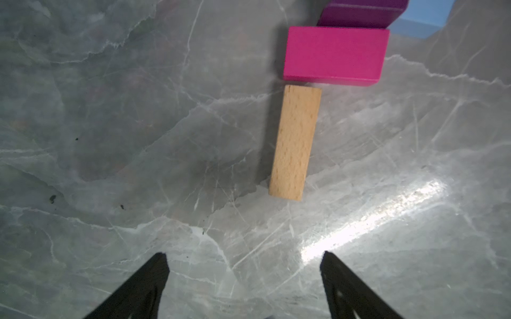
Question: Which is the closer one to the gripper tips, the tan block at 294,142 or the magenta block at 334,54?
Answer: Nearer: the tan block

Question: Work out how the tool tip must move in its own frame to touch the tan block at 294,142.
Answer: 32 mm to the right, 41 mm up and 57 mm forward

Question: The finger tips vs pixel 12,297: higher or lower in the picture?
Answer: Higher

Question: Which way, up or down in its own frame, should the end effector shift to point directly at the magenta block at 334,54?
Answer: Up

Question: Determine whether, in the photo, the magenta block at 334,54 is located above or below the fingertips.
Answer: Above

